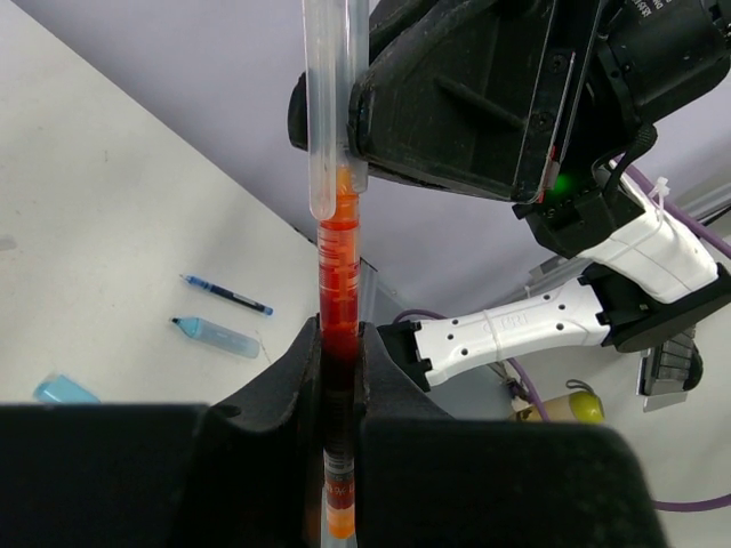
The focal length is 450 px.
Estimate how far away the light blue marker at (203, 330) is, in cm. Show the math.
Real size ≈ 10.5 cm
Opposite edges: (172, 319), (259, 350)
Size in the image = sqrt((259 - 172)^2 + (350 - 319)^2) = 92 px
Distance = focal length * real size / size in the image = 450 * 10.5 / 92 = 51.4 cm
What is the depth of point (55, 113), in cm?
48.7
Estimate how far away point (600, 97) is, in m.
0.222
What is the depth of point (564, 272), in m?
0.722
